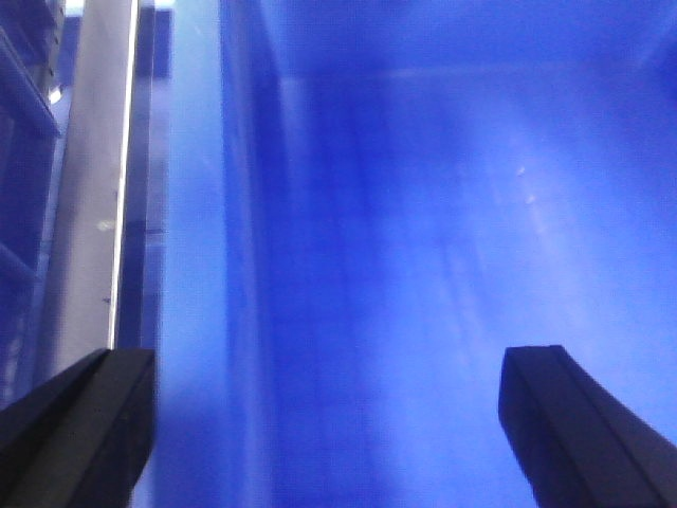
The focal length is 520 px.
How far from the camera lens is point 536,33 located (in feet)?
1.162

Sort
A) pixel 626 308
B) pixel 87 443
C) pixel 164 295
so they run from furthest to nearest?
pixel 626 308
pixel 164 295
pixel 87 443

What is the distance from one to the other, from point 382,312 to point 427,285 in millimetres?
32

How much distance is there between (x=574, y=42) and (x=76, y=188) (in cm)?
34.0

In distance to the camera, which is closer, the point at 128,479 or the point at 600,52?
the point at 128,479

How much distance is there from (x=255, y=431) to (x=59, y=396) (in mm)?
100

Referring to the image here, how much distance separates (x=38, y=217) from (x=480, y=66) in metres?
0.305

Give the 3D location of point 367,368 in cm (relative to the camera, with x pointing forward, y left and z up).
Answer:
(27.6, -2.1, -7.2)

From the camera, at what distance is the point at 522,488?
26.0 centimetres

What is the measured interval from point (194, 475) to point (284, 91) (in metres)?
0.289

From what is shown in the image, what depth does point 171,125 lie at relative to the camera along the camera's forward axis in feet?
0.551

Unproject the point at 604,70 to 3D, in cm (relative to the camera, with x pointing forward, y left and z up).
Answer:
(38.0, -20.0, 11.7)

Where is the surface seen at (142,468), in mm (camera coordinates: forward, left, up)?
(104, 37, -47)

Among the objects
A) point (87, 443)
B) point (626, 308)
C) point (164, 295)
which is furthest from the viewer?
point (626, 308)

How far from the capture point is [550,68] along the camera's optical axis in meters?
0.381

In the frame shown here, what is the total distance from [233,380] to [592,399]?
8.7 centimetres

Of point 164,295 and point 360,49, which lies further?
point 360,49

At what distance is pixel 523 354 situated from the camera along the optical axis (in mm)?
103

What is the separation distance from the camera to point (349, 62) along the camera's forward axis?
0.361 metres

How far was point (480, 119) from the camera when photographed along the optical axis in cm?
35.7

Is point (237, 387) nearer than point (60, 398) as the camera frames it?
No

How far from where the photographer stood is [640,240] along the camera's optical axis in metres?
0.322

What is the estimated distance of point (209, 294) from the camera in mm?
143
